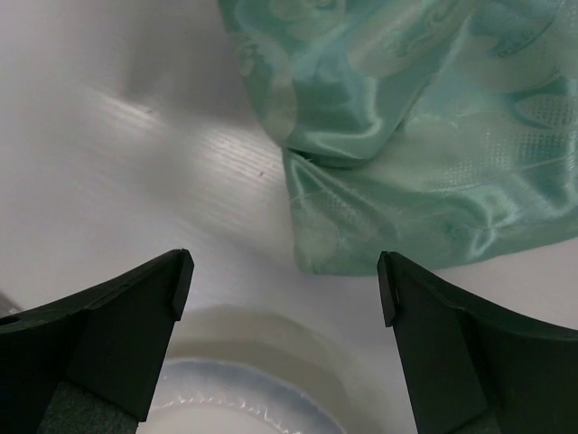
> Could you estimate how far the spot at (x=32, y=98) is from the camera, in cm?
21.7 cm
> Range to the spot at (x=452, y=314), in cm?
8.4 cm
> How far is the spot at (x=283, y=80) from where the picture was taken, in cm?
16.7 cm
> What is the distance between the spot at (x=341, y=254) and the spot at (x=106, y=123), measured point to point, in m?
0.167 m
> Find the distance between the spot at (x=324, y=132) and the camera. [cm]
17.6 cm
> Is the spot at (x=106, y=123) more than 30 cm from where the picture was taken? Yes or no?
no
